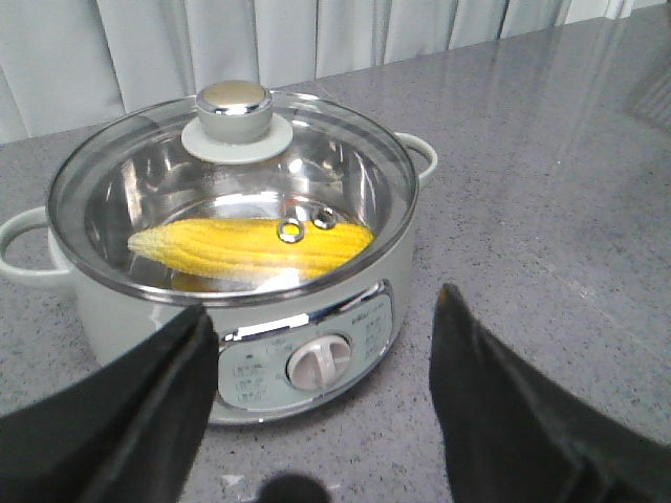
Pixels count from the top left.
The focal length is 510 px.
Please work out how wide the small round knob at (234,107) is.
4.4 cm
